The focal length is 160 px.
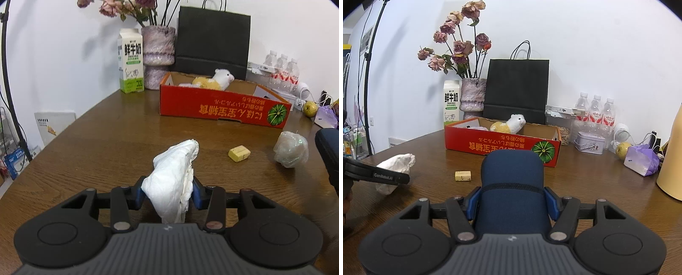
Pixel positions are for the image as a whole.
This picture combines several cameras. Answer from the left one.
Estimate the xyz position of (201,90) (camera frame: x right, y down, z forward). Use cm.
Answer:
(6.8, -10.4, 31.2)

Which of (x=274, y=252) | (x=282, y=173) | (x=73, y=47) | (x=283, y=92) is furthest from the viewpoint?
(x=73, y=47)

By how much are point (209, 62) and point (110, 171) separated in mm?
476

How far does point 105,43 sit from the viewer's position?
577mm

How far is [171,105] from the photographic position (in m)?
0.34

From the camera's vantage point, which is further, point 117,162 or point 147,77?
point 147,77

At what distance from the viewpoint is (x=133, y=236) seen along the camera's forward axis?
52 mm

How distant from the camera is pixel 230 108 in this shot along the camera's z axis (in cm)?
32.8

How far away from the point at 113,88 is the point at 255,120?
24.56 inches

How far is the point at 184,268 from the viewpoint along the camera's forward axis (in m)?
0.04

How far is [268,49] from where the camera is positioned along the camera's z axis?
1.654ft

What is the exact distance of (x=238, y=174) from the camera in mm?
201

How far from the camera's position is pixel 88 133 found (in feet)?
0.93

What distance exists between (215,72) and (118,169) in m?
0.43

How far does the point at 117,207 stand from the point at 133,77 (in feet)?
1.67

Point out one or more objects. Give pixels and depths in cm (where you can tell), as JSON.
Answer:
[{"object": "plush toy", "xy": [214, 81], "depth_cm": 44.3}, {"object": "yellow block", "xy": [239, 153], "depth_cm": 22.3}, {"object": "clear plastic ball", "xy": [290, 149]}, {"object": "red box", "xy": [222, 107], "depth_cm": 33.0}, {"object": "worktop", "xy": [106, 148], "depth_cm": 24.5}, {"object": "crumpled white tissue", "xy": [174, 177], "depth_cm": 11.8}]

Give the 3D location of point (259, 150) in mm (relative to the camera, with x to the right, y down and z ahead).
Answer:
(164, 18, 252)

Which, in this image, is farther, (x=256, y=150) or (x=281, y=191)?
(x=256, y=150)
